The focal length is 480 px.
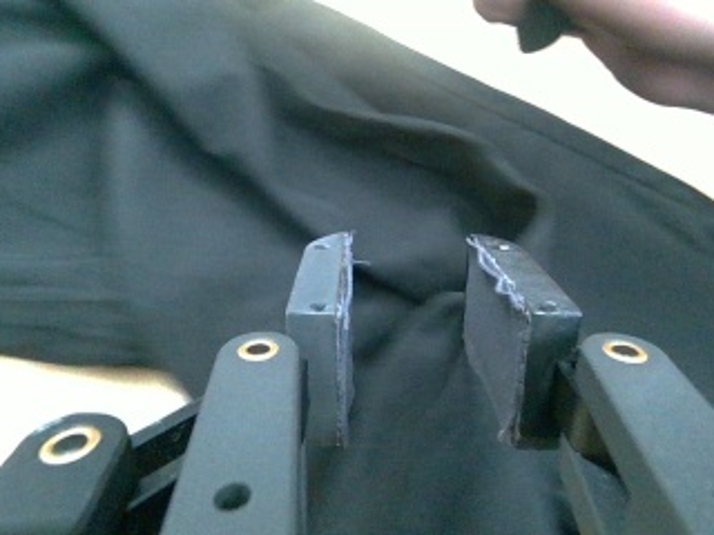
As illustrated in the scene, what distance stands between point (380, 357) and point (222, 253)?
0.074m

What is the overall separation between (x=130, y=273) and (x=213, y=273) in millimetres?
29

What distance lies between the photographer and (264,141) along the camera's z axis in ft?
0.695

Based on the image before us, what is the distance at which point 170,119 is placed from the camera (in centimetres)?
20.8

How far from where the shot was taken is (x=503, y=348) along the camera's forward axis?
0.086m

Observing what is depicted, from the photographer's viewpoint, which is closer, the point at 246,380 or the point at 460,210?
the point at 246,380

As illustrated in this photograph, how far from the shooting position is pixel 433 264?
20.5cm

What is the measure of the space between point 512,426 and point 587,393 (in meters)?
0.018

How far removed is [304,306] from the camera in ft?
0.261

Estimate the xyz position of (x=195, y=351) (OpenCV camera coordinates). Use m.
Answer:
(-0.057, 0.030, 0.171)

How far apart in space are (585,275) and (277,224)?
146mm

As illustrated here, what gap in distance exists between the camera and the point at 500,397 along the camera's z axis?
86mm

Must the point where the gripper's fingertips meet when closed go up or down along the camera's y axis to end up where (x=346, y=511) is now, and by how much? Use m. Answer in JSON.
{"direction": "down", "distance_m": 0.074}

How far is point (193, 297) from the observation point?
178 mm

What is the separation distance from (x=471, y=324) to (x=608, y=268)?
157 mm

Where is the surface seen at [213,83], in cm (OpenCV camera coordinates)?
(-6.3, -8.1, 21.1)

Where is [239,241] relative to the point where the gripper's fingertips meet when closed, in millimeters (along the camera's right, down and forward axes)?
(-58, -17, 82)

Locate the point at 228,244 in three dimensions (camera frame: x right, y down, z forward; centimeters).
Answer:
(-5.1, -0.9, 19.3)

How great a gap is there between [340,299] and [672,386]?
0.050 meters

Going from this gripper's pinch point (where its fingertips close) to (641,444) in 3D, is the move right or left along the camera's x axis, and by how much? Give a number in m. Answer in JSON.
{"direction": "right", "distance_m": 0.021}

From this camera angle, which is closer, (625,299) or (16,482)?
(16,482)

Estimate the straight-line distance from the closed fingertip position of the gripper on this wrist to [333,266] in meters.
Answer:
0.025

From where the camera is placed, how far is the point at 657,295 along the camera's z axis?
0.754 feet

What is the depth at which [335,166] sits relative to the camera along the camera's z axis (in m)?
0.219
